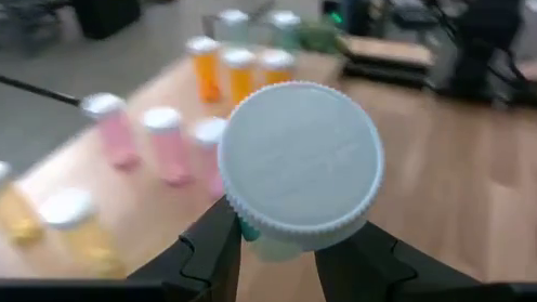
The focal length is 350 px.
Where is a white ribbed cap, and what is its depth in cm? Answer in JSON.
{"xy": [100, 104], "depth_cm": 27.7}
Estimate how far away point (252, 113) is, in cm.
6.6
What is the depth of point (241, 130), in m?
0.064
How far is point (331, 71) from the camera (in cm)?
41.4
